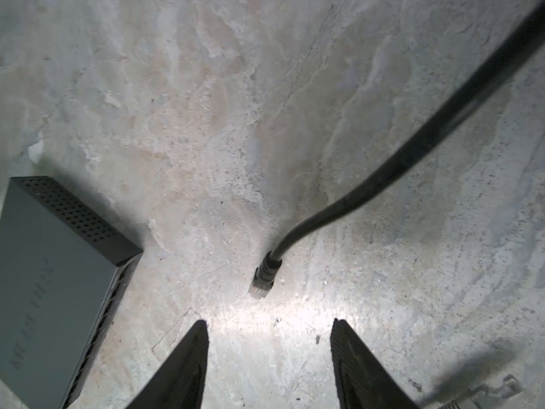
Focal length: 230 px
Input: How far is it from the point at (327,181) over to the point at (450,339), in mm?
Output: 107 millimetres.
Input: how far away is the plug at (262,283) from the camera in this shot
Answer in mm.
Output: 150 millimetres.
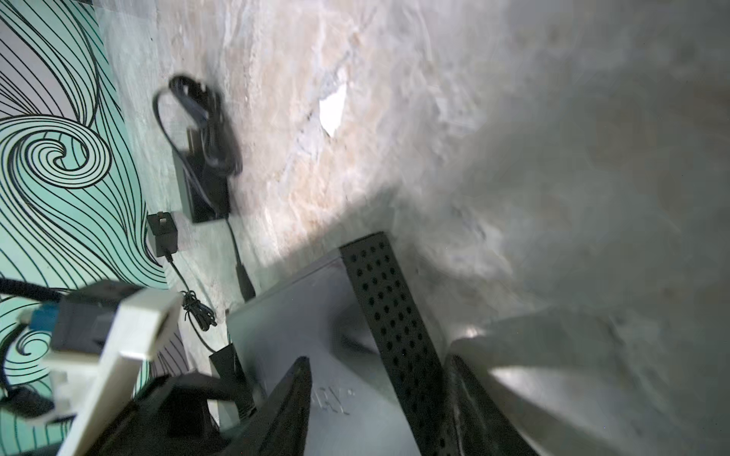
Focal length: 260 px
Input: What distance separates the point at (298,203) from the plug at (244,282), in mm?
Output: 114 millimetres.
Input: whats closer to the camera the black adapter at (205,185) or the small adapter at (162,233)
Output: The black adapter.
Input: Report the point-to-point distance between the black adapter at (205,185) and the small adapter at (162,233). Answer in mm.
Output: 217 millimetres.
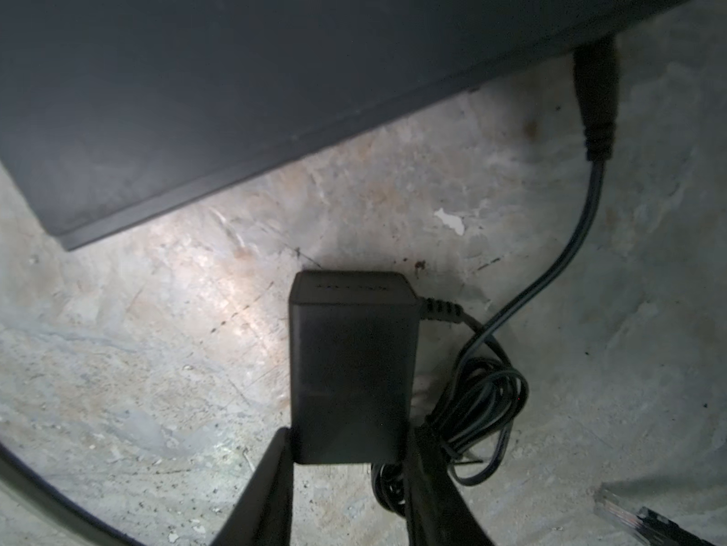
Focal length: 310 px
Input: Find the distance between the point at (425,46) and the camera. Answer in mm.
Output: 60 millimetres.
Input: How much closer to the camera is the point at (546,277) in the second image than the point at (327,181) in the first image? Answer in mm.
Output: 64 millimetres.
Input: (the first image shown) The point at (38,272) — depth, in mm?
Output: 163 millimetres.
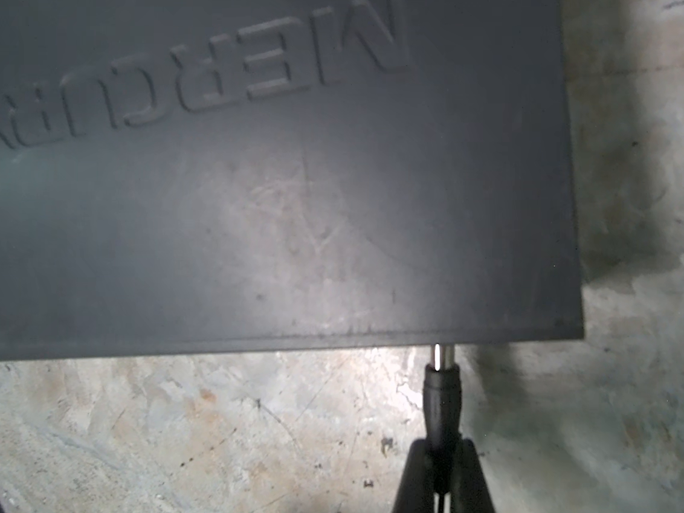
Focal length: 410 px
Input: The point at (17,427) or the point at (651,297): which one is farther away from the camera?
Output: The point at (17,427).
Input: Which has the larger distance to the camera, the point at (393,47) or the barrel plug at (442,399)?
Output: The barrel plug at (442,399).
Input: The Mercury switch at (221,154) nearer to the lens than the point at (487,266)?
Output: No.
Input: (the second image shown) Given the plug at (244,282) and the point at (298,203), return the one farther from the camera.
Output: The plug at (244,282).
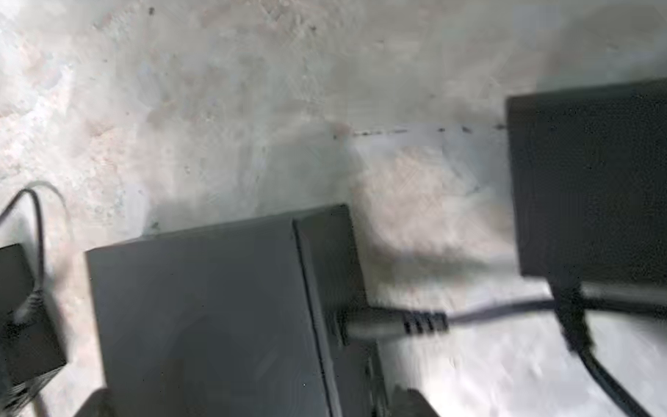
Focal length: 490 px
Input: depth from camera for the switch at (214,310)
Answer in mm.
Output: 150 millimetres.
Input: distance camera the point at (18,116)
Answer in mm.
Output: 237 millimetres.
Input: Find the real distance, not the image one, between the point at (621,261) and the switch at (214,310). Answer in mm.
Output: 101 millimetres.
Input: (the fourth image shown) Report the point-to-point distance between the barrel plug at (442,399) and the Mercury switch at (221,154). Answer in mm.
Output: 66 millimetres.
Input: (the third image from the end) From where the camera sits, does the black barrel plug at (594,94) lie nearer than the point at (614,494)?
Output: Yes.
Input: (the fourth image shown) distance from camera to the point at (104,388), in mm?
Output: 159 millimetres.
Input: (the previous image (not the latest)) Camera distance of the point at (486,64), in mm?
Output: 60 millimetres.
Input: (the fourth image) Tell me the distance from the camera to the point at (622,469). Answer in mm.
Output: 89 millimetres.
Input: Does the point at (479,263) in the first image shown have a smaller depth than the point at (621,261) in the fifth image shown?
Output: No.
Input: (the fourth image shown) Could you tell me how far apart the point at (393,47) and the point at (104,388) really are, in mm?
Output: 143 millimetres.
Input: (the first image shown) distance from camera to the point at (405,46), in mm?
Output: 116 millimetres.
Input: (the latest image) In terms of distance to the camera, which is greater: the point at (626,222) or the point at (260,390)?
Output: The point at (260,390).
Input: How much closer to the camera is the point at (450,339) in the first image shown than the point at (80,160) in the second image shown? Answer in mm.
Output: 331 millimetres.
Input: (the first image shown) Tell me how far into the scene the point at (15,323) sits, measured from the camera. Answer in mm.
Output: 177 millimetres.
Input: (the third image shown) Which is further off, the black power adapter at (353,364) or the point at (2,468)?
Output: The point at (2,468).
